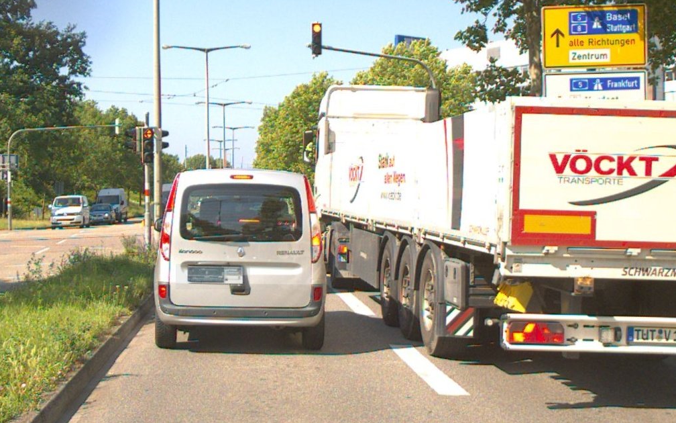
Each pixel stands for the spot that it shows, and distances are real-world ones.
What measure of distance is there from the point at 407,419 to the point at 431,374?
1967 mm

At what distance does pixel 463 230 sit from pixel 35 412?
4128 millimetres

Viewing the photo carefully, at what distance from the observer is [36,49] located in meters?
75.1

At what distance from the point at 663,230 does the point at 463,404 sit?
1.98m

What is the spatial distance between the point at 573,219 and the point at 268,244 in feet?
11.8

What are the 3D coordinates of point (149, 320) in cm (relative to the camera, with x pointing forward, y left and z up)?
(1349, 237, -131)

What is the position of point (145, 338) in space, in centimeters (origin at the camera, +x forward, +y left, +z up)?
(1180, 212, -133)

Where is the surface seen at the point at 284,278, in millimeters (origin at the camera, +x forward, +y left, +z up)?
(10698, 535, -633)

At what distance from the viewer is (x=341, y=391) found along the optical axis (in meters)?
8.80

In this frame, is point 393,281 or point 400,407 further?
point 393,281

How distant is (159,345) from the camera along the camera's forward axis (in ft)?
36.4

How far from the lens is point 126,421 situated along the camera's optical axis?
7393 mm

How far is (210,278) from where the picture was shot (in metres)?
10.7

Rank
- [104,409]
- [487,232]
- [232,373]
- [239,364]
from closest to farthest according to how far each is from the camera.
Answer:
[104,409], [487,232], [232,373], [239,364]

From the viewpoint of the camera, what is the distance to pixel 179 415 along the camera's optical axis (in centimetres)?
754

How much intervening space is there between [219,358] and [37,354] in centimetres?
230

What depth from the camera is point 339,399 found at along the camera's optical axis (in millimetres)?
8352

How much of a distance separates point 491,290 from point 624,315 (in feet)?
7.56

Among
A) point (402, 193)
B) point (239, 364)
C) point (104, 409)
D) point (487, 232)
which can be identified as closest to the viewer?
point (104, 409)

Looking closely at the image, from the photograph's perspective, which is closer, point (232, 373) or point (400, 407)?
point (400, 407)

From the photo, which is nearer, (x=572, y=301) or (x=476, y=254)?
(x=476, y=254)

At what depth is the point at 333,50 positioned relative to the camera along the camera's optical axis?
97.5ft

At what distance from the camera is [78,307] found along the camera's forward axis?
37.7 ft
